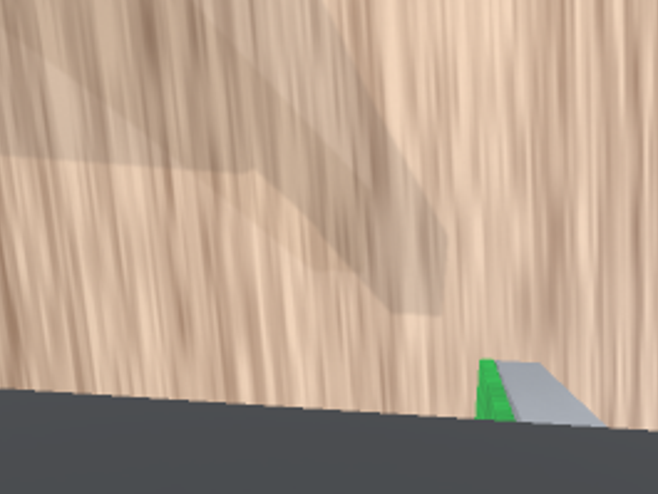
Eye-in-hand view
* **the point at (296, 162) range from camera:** 0.120m
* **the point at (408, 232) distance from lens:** 0.122m
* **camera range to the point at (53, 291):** 0.130m
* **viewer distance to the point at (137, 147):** 0.122m
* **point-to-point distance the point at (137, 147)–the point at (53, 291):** 0.029m
